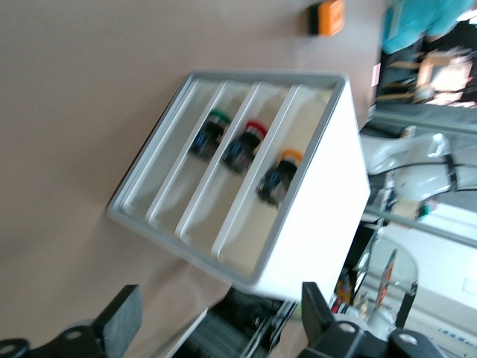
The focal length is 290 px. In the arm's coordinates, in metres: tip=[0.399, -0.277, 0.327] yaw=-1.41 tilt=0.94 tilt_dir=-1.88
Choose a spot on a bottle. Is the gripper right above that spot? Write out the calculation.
Bottle: pixel (278, 177)
Spot straight below the gripper: (22, 160)
Offset right in the image: about 0.211 m
Offset up in the image: about -0.037 m
Image right, in the arm's axes = (cos(yaw), sin(yaw)) = (cos(-1.41), sin(-1.41)) = (0.160, -0.987)
Image up, in the arm's axes = (-sin(yaw), cos(yaw)) = (0.987, 0.160)
Move = offset right * image right + offset up * image up = 0.211 * (0.160, -0.987) + (-0.037) * (0.987, 0.160) = (-0.003, -0.214) m
Goal = tip + move = (0.399, -0.277) + (-0.003, -0.214) = (0.396, -0.491) m
Length of the move = sqrt((-0.003)^2 + (-0.214)^2) = 0.214 m
Lined up (within 0.02 m)? 0.214 >= 0.02, so no
